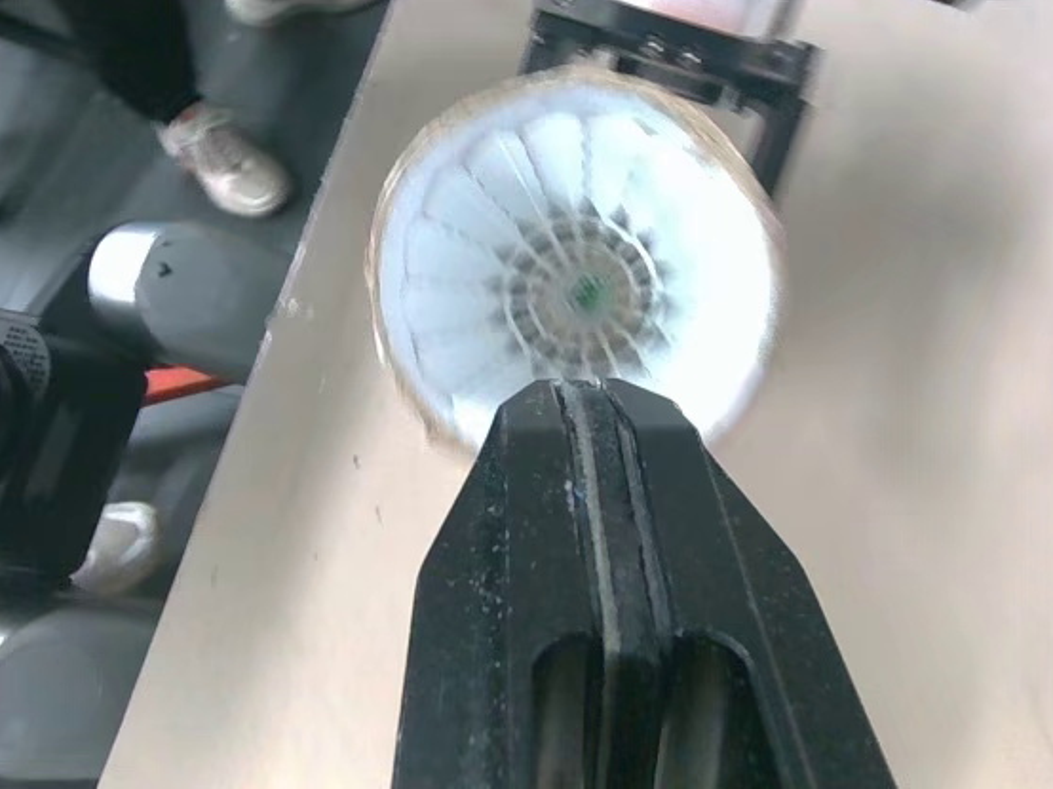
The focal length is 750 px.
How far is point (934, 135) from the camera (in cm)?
26.7
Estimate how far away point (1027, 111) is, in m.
0.268
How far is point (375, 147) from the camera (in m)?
0.293
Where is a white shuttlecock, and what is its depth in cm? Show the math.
Pixel: (573, 229)
Edges: (368, 267), (780, 244)
Size in the image = √((780 − 368)² + (267 − 244)²) = 413 px
Real size ≈ 8.2 cm
Distance from the camera = focal length × real size ÷ size in the image = 750 × 8.2 ÷ 413 = 14.9 cm
